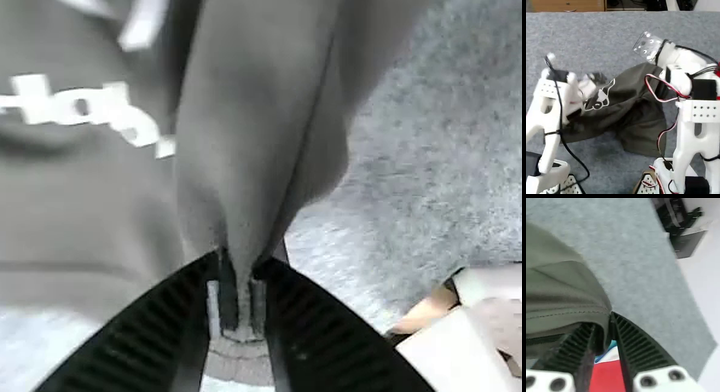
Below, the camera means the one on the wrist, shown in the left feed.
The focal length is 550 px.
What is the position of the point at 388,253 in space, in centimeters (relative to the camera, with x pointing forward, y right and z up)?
(21.8, 5.0, -2.3)

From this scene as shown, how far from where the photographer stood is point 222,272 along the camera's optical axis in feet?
0.42

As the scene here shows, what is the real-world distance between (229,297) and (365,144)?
3.48 inches

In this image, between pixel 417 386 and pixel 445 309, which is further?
pixel 445 309

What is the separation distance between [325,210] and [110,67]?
0.301 ft

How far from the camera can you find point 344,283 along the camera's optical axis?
0.22 m

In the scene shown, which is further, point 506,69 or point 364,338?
point 506,69

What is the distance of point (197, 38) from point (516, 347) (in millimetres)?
183

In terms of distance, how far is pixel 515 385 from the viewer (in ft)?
0.67

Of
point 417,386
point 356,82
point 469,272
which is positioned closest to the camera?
point 417,386

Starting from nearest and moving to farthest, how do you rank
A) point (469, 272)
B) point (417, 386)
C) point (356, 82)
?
1. point (417, 386)
2. point (356, 82)
3. point (469, 272)

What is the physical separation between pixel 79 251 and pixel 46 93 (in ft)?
0.19

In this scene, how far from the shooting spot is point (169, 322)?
107 mm

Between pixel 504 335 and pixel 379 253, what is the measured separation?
0.213 ft

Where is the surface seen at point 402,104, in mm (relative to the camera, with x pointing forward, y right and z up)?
(186, 48, 31)

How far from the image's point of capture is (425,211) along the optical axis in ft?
0.69

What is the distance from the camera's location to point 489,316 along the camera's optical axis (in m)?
0.23

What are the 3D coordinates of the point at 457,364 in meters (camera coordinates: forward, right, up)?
(0.220, 0.077, -0.066)

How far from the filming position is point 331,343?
100mm

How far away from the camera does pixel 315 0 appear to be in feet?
0.48

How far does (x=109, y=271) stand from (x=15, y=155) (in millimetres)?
52

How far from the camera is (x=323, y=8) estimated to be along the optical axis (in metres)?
0.15
